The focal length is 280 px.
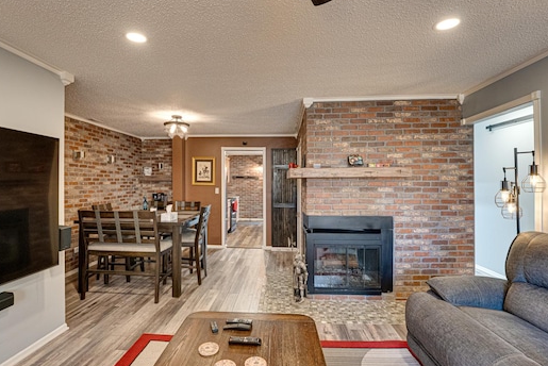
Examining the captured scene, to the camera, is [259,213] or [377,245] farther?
[259,213]

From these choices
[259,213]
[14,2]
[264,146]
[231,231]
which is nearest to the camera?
[14,2]

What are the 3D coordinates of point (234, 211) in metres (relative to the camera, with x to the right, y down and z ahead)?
(-1.10, 0.76, 7.67)

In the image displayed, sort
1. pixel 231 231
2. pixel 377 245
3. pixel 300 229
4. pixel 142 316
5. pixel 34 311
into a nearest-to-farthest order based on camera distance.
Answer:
1. pixel 34 311
2. pixel 142 316
3. pixel 377 245
4. pixel 300 229
5. pixel 231 231

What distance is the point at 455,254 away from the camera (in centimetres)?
331

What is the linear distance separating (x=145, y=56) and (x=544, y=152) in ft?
10.5

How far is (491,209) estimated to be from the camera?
3977 millimetres

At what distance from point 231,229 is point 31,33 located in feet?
19.5

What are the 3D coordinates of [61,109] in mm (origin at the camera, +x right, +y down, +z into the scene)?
(-1856, -644, 2352)

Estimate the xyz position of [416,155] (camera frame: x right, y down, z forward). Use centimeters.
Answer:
(159, -31, 330)

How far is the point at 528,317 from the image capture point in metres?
1.82

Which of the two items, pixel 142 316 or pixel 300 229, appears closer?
pixel 142 316

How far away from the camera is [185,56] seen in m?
2.14

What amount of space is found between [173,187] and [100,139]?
155 cm

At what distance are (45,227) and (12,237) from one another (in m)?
0.26

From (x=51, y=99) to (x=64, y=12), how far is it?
102 cm

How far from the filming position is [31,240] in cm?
194

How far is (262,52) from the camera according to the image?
2104mm

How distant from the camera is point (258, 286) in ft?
11.6

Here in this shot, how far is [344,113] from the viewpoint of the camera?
330 cm

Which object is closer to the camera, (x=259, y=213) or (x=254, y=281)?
(x=254, y=281)

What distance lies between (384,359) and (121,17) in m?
2.86

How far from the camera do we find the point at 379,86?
9.63ft
